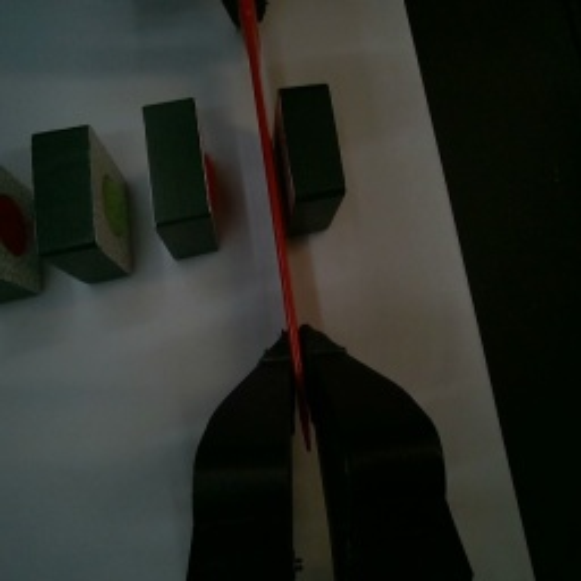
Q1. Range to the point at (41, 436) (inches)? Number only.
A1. 5.2

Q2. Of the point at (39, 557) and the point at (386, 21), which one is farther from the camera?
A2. point at (386, 21)

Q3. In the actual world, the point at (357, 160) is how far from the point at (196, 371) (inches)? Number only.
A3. 3.9

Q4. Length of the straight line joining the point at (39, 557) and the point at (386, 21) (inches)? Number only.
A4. 8.9

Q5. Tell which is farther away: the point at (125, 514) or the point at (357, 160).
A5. point at (357, 160)

